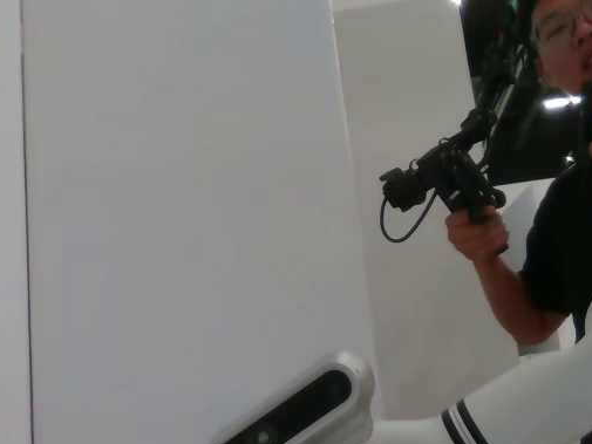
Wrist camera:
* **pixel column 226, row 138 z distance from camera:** 32.5 inches
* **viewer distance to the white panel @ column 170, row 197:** 32.0 inches
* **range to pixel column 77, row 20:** 34.5 inches
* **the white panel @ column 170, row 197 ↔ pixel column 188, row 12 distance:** 9.0 inches
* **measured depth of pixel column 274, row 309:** 30.5 inches
